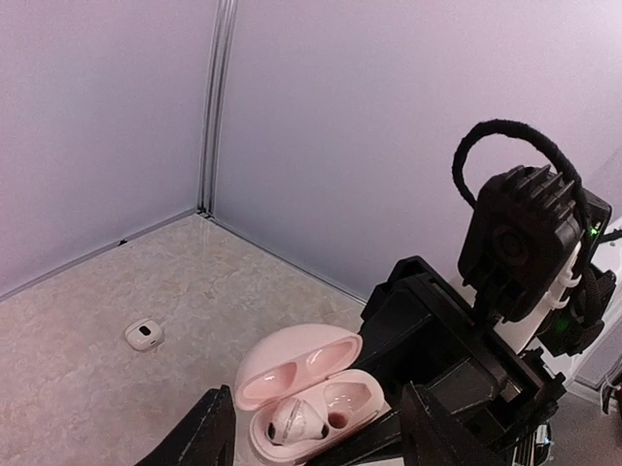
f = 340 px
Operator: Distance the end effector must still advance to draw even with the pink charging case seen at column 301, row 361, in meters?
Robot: 0.013 meters
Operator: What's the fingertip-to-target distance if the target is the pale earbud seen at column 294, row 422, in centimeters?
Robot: 0.9 centimeters
